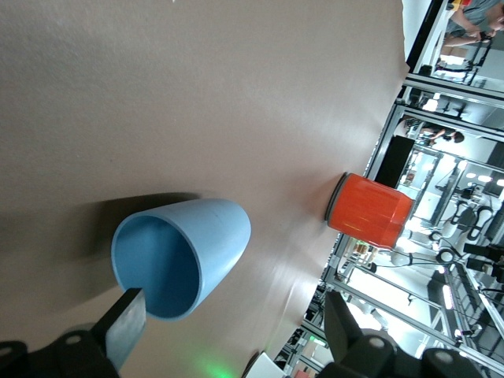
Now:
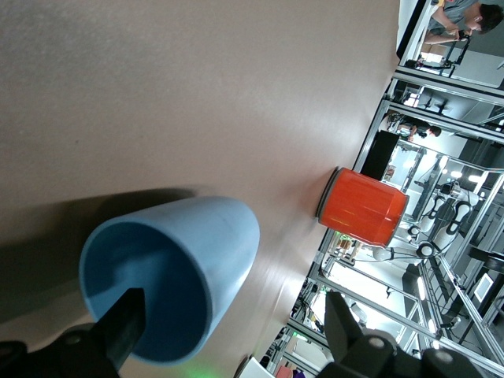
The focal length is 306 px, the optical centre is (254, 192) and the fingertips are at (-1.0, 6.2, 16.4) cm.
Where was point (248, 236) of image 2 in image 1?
[237, 230]
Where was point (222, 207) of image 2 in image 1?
[216, 206]
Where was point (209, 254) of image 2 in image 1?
[202, 242]
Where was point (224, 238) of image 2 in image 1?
[216, 229]
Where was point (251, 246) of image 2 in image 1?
[241, 238]
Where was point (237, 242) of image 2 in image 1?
[226, 233]
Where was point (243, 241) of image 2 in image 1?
[232, 233]
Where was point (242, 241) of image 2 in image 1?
[232, 233]
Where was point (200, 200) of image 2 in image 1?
[200, 201]
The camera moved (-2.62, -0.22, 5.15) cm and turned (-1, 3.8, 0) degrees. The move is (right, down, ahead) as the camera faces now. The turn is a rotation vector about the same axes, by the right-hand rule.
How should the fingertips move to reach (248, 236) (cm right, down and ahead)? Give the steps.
Match in image 1: (237, 230)
Lens distortion: small
Corrected for the turn = (237, 230) rotated by (1, -3.8, 0) degrees = (217, 225)
Disparity in x = 217 - 248 = -31 px
Pixels from centre = 217 - 254 = -37 px
Depth = (focal length * move right - pixels from centre * move ahead) / disparity = (306 * (-2.62) - (-37) * 5.15) / (-31) = (-801.72 - (-190.55)) / (-31) = -611.17 / (-31) = 19.7 cm
Right of the camera = (x - centre x) * depth / focal length = (248 - 254) * 19.7 / 306 = -0.4 cm
Down from the camera = (y - centre y) * depth / focal length = (236 - 192) * 19.7 / 306 = 2.8 cm
From the fingertips = (right, down, depth) - fingertips = (-0.4, 2.8, 19.7) - (-1.0, 6.2, 16.4) = (0.6, -3.4, 3.3) cm
Between the fingers? no
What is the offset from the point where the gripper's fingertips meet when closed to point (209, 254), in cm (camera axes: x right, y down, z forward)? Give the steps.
Match in image 1: (202, 242)
Lens distortion: small
Corrected for the turn = (202, 242) rotated by (1, -3.8, 0) degrees = (181, 237)
Disparity in x = 181 - 209 = -28 px
Pixels from centre = 181 - 254 = -73 px
Depth = (focal length * move right - pixels from centre * move ahead) / disparity = (306 * (-2.62) - (-73) * 5.15) / (-28) = (-801.72 - (-375.95)) / (-28) = -425.77 / (-28) = 15.2 cm
Right of the camera = (x - centre x) * depth / focal length = (209 - 254) * 15.2 / 306 = -2.2 cm
Down from the camera = (y - centre y) * depth / focal length = (254 - 192) * 15.2 / 306 = 3.1 cm
From the fingertips = (right, down, depth) - fingertips = (-2.2, 3.1, 15.2) - (-1.0, 6.2, 16.4) = (-1.2, -3.1, -1.2) cm
Between the fingers? no
